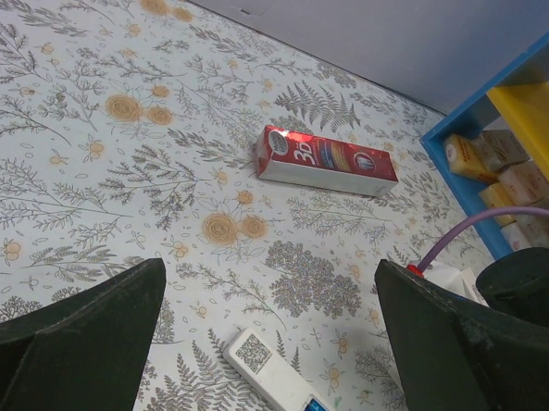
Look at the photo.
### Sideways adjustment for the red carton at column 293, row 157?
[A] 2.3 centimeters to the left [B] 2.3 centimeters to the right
B

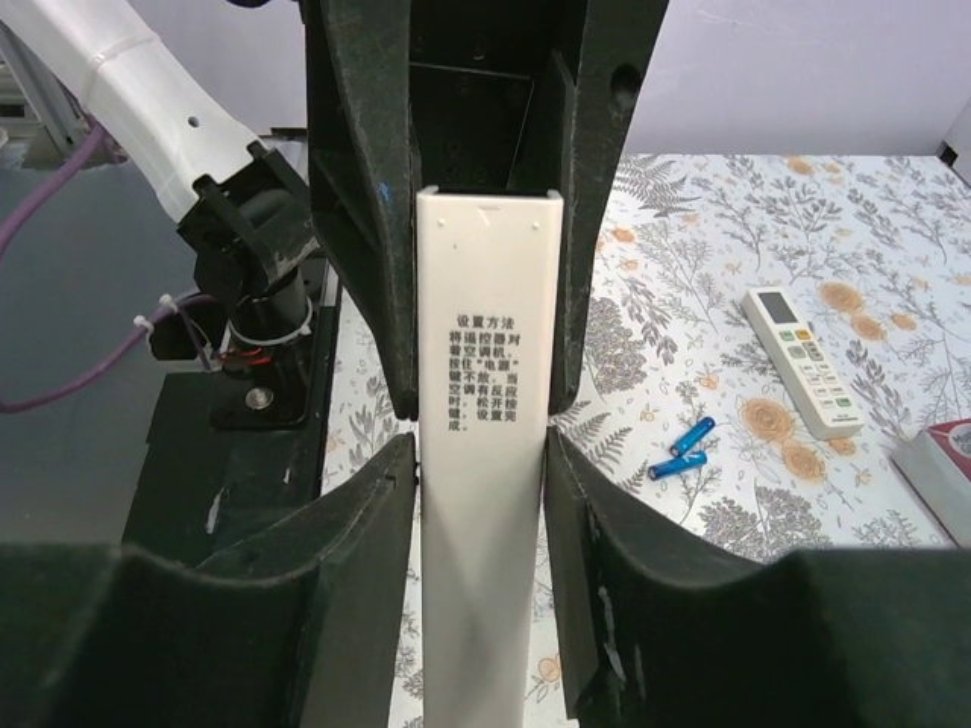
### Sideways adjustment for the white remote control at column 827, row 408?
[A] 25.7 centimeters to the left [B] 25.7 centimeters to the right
B

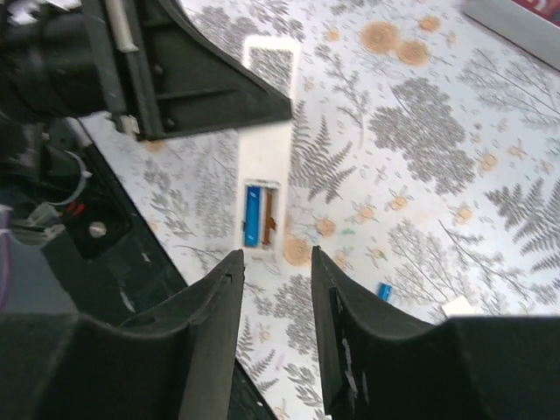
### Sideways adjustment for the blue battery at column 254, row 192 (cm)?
1.7 centimeters to the left

